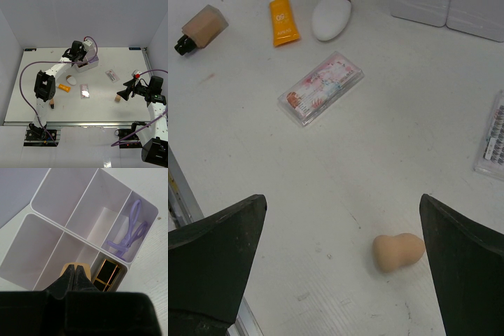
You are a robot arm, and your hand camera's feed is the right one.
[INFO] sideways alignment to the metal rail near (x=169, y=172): Left: 26.6 cm.
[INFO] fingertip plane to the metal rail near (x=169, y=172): 16.9 cm.
